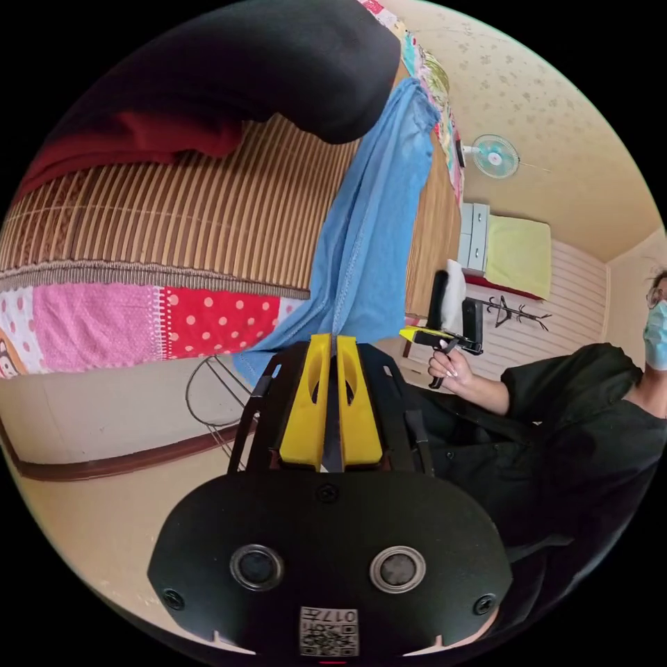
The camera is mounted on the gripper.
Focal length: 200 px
Question: Let me know whether the spot at (268, 333) is farther from the camera than 15in. True or false?
Answer: False

